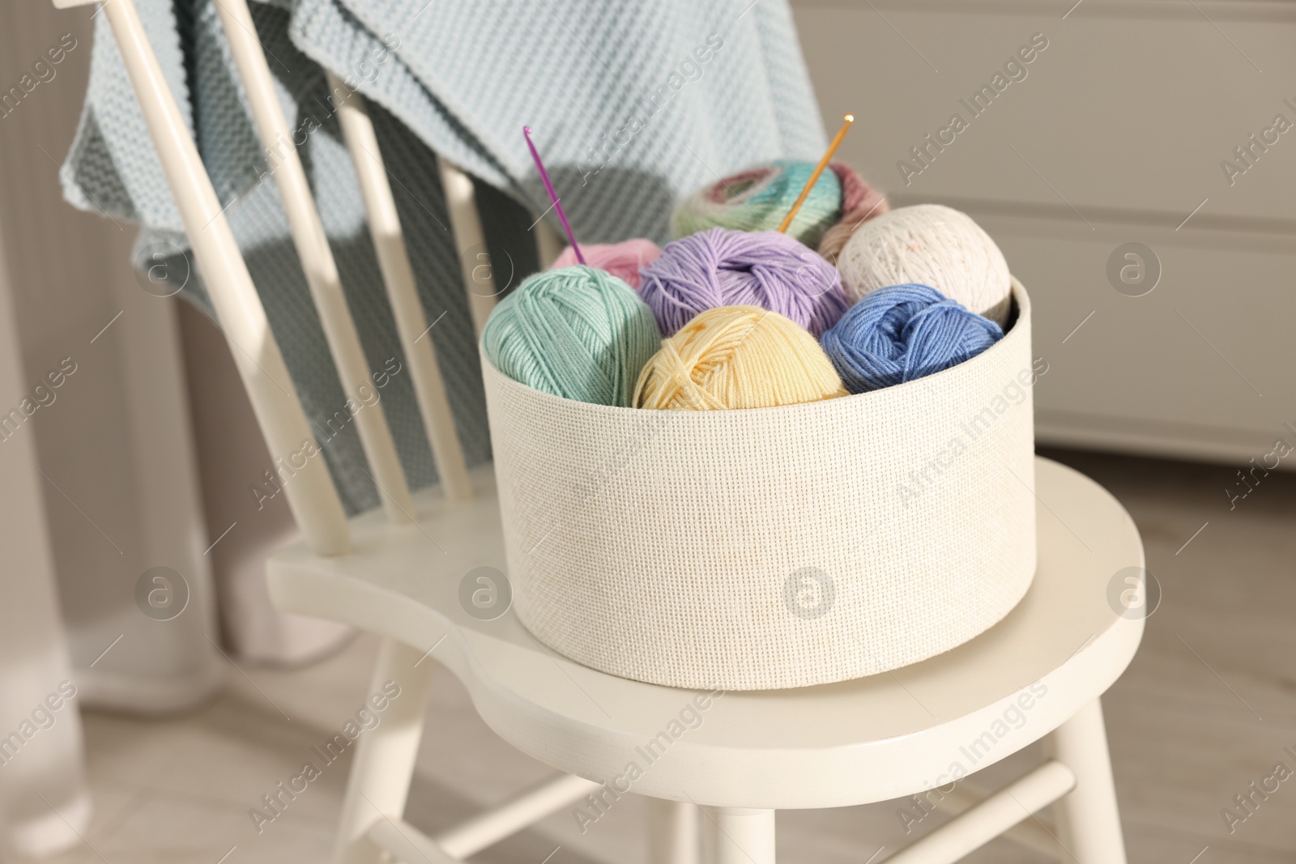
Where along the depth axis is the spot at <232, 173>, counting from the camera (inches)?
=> 42.8in.
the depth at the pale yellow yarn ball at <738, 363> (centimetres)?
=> 85.8cm.
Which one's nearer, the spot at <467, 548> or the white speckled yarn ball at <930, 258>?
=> The white speckled yarn ball at <930, 258>.
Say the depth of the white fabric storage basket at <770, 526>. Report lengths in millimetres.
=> 851mm.
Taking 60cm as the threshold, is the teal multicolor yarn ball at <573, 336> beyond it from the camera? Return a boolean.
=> True
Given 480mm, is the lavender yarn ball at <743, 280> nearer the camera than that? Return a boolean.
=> False
